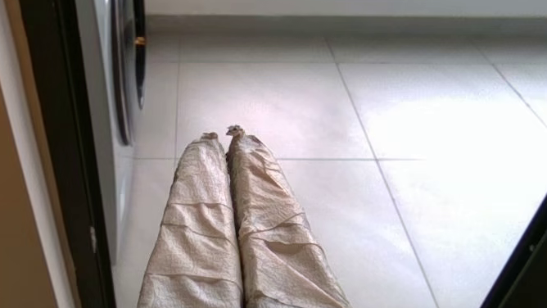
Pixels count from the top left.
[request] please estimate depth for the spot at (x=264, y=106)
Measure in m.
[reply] 1.844
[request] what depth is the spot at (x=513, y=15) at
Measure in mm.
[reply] 2433
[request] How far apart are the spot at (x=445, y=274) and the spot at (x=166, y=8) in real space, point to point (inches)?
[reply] 58.3
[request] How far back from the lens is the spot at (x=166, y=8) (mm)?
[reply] 2169
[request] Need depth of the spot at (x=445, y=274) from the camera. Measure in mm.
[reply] 1359
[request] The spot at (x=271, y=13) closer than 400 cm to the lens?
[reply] yes
